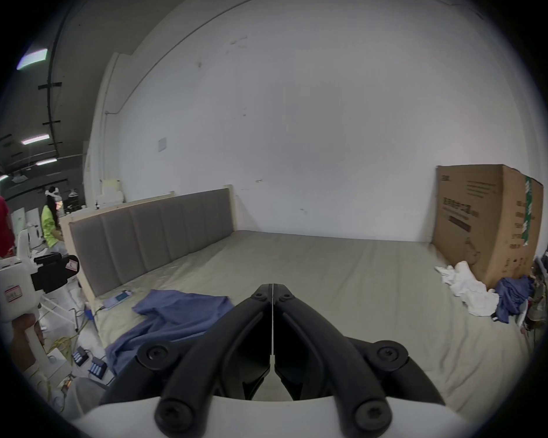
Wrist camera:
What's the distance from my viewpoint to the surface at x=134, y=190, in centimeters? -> 230.4
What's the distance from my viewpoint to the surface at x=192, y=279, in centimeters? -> 64.5
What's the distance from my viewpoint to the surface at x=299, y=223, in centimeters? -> 117.6
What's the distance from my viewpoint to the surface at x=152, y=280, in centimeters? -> 60.8
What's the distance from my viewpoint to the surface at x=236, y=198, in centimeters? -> 136.0
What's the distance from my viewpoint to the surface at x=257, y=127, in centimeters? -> 112.6
